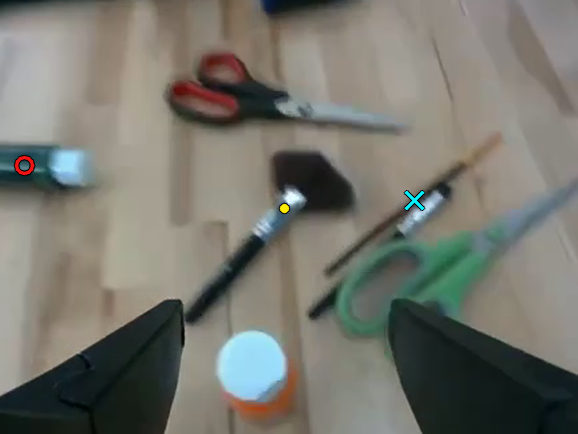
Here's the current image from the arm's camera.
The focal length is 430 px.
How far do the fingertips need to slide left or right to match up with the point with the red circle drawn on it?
17.3 centimetres to the left

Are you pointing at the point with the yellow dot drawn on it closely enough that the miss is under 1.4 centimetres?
No

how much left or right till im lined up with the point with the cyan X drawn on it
10.2 centimetres to the right

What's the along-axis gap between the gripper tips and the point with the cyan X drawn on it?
19.0 centimetres

